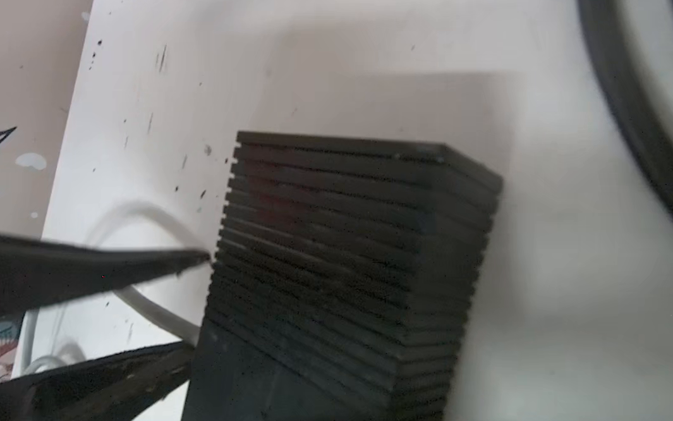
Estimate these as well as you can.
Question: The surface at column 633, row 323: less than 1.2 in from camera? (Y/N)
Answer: N.

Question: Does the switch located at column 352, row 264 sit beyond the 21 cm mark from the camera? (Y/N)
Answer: N.

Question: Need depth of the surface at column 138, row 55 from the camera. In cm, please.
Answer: 30.3 cm.

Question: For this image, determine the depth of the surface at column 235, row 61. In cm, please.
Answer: 19.9 cm.

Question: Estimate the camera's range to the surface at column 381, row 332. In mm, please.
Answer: 80 mm.

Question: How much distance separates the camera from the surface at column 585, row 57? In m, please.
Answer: 0.089 m.

